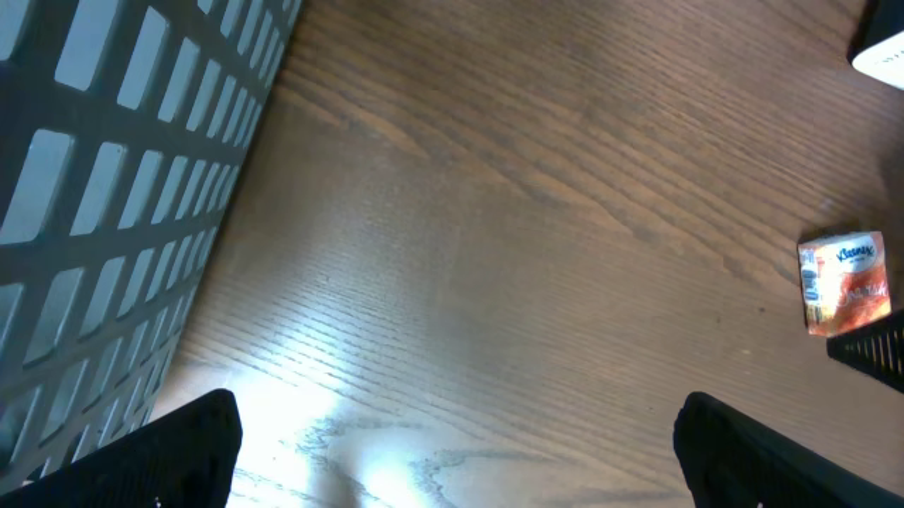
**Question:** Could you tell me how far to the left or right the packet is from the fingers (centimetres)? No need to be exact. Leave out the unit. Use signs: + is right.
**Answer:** 30

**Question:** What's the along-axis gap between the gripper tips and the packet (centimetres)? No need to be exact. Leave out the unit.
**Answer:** 24

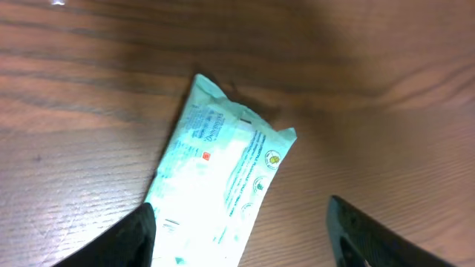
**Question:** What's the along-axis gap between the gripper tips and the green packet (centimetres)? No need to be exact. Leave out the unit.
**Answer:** 7

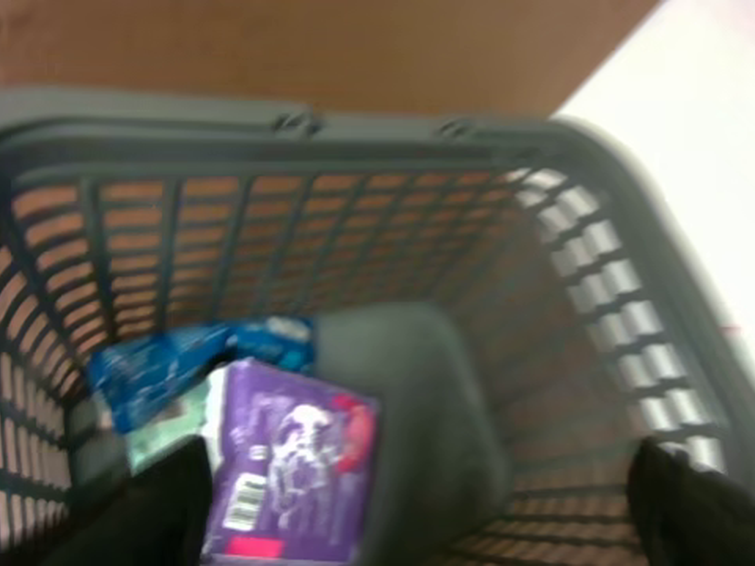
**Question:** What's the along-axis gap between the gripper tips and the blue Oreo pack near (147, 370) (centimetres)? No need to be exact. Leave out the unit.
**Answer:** 22

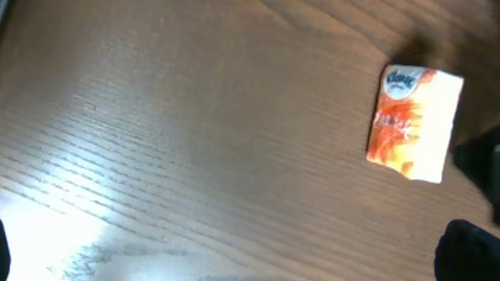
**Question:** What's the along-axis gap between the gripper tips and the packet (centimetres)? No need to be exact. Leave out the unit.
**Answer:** 20

